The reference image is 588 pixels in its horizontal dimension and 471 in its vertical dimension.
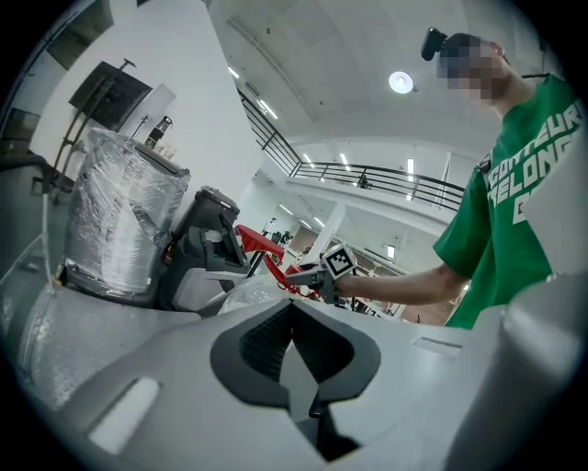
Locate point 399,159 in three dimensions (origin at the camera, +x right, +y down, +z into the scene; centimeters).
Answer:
(420.9, -290.9, 435.3)

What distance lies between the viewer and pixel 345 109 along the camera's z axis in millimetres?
3790

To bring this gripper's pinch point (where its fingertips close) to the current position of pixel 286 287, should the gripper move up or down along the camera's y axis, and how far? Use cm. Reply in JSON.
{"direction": "down", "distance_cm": 8.8}

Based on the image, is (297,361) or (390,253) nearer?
(297,361)

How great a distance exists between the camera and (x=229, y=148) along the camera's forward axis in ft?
6.541

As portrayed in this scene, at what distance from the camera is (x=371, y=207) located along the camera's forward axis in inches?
107.35

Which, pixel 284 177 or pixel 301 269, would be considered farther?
pixel 284 177

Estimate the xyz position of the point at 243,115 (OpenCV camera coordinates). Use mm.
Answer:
(-839, -2005, 1882)

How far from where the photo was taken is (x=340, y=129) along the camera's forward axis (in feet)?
14.393

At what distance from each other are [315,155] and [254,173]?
21.045 feet

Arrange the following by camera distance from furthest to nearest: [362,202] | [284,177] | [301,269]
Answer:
[284,177], [362,202], [301,269]

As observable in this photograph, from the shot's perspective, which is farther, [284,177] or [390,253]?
[284,177]

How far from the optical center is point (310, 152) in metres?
7.554

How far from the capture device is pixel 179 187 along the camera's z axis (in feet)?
2.207

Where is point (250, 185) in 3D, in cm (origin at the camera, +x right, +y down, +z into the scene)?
(-168.1, -186.6, 517.9)

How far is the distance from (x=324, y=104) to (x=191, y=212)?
579.6cm

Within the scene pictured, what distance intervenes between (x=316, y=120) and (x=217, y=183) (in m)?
5.410

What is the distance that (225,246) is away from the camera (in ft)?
3.762

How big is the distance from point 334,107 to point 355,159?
2.748 meters

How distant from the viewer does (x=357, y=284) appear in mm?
341

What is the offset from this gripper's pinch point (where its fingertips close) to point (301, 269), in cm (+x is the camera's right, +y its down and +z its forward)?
(1.7, 5.6, 29.0)

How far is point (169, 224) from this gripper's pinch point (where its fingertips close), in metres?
1.056

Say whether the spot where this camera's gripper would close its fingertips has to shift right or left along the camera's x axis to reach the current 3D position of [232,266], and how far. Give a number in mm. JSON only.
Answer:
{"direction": "left", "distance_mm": 464}

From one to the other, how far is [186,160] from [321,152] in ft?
23.493

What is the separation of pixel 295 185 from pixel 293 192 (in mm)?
254

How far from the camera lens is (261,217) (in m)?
6.098

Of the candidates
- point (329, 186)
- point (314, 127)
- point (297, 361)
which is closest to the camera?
point (297, 361)
